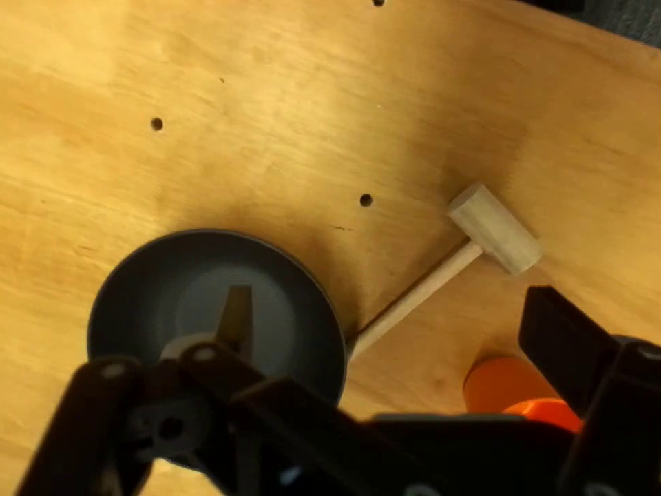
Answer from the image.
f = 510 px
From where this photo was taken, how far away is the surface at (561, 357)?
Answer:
The camera is 14.2cm from the surface at (561, 357).
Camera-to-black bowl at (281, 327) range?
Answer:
It's about 38.6cm away.
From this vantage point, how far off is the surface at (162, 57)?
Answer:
34.9cm.
